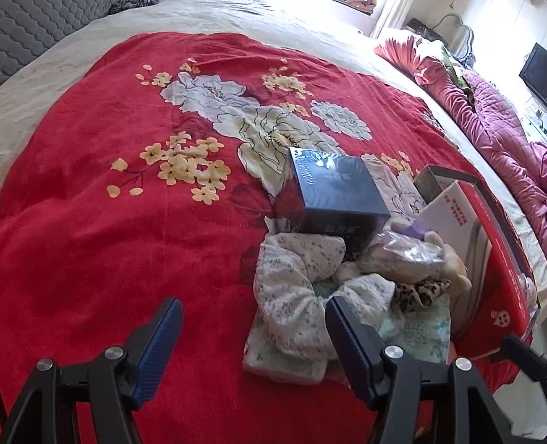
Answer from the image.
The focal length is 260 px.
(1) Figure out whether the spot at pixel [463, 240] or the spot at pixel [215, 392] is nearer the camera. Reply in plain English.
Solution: In this photo, of the spot at pixel [215, 392] and the spot at pixel [463, 240], the one closer to the camera is the spot at pixel [215, 392].
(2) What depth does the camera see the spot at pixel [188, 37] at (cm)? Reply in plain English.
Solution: The spot at pixel [188, 37] is at a depth of 42.8 centimetres.
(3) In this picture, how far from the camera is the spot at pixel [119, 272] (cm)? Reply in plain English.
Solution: In this image, the depth of the spot at pixel [119, 272] is roughly 15.6 centimetres.
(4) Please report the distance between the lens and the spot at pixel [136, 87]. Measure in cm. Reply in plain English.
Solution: Looking through the camera, the spot at pixel [136, 87] is about 29.6 centimetres away.
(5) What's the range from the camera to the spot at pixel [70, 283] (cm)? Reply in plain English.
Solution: The distance between the camera and the spot at pixel [70, 283] comes out to 13.7 centimetres.
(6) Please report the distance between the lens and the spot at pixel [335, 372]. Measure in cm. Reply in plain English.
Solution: The spot at pixel [335, 372] appears at a camera distance of 15.3 centimetres.
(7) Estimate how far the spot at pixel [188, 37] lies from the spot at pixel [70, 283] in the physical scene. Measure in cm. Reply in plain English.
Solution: Going straight from the spot at pixel [70, 283] to the spot at pixel [188, 37] covers 52.9 centimetres.
